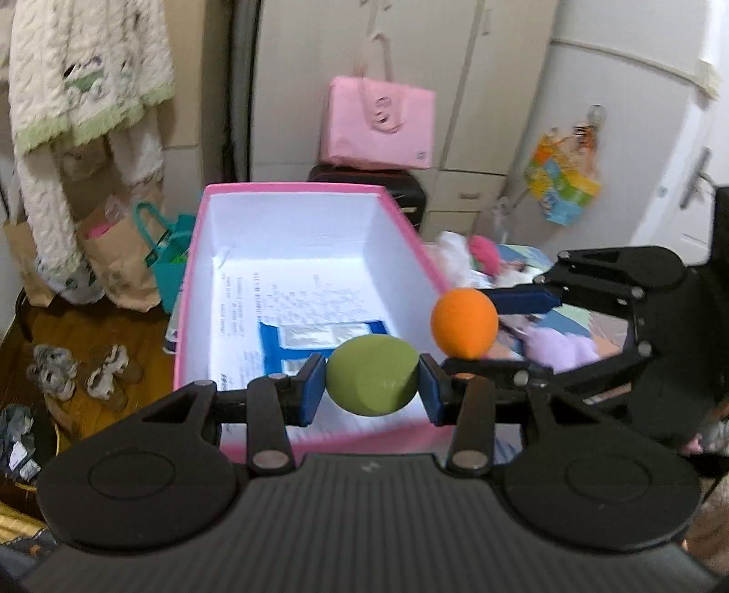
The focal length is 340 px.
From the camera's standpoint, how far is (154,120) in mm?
833

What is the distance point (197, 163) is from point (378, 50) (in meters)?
0.699

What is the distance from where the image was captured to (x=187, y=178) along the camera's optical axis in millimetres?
1042

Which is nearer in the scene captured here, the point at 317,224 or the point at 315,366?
the point at 315,366

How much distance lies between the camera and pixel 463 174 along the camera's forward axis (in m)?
1.234

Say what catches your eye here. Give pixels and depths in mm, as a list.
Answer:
- printed sheet [283,310]: 357 mm
- blue packet [319,340]: 314 mm

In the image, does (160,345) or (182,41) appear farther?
(160,345)

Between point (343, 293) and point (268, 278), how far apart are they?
0.090m

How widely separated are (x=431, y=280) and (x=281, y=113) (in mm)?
841

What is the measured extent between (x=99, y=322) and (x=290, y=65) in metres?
1.116

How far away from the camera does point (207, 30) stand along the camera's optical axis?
75.2 cm

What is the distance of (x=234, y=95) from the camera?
0.986 meters

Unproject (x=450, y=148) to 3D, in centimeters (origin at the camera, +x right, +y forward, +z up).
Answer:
(30.0, 114.1, 48.0)

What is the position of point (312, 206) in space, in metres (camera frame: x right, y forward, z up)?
(-0.063, 0.379, 0.085)

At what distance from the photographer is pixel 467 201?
52.52 inches

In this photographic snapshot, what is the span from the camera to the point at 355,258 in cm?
44.3

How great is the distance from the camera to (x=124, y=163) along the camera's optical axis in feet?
2.669
